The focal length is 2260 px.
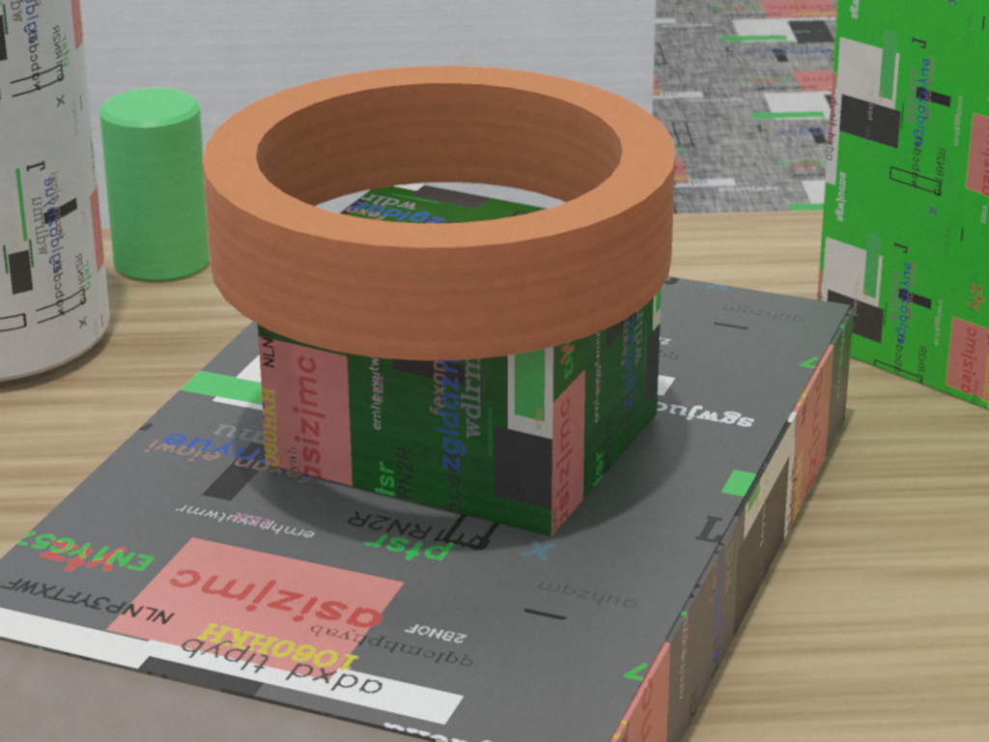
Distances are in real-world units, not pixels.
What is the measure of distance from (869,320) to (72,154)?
212 millimetres

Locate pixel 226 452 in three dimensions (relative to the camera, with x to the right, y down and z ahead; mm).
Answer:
(-59, 18, 501)

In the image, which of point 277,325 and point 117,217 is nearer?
point 277,325

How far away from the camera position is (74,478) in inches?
21.82

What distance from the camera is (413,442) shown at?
474 mm

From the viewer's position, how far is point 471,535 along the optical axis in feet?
1.54

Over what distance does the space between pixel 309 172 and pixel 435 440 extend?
70mm

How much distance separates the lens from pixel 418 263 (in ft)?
1.41

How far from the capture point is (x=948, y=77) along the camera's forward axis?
554 millimetres

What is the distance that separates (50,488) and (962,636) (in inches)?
8.63

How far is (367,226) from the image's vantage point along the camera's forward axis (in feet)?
1.43

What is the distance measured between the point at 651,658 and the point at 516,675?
2.6 centimetres

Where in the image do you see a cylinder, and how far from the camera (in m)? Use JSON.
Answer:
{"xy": [155, 184], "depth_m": 0.636}

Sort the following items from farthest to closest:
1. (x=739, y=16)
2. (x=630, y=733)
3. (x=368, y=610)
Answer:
1. (x=739, y=16)
2. (x=368, y=610)
3. (x=630, y=733)

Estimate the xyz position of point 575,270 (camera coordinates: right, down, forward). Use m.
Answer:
(0.016, -0.020, 0.438)

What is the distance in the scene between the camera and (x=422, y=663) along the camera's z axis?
16.92 inches

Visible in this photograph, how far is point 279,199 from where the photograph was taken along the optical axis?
17.61 inches

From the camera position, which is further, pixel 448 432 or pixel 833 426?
pixel 833 426
